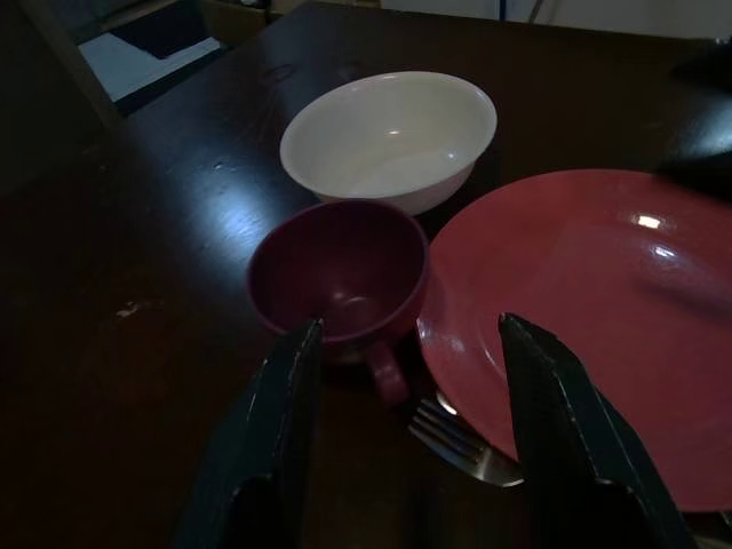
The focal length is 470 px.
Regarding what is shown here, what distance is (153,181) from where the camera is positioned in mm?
435

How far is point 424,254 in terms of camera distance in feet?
0.754

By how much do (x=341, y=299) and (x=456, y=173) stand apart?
11.2 cm

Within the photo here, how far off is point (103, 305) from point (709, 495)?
0.363 meters

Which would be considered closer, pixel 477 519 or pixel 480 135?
pixel 477 519

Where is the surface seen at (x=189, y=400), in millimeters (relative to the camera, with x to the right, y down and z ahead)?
(-102, 73, 264)

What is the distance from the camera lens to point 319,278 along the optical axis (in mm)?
277

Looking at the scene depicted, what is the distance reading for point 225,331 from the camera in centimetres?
29.5

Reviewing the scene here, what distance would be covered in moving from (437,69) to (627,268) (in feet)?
0.986

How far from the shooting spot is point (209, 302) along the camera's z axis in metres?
0.315

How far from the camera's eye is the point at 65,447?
260mm

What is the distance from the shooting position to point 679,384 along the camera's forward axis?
0.727ft

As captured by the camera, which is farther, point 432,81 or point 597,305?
point 432,81

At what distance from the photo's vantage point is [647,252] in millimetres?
275

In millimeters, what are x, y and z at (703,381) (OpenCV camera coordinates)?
(161, 52, 220)

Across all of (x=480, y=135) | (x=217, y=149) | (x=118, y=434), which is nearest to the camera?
(x=118, y=434)

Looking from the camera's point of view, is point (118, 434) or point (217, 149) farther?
point (217, 149)

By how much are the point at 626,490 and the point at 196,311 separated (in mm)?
291

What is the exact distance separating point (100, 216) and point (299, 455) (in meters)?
0.413

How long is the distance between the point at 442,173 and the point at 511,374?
0.279 meters

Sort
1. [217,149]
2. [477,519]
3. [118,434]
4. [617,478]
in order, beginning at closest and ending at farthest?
[617,478]
[477,519]
[118,434]
[217,149]

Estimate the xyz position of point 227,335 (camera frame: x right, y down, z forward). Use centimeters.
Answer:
(-8.9, 3.9, 29.2)

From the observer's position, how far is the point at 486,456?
211 mm
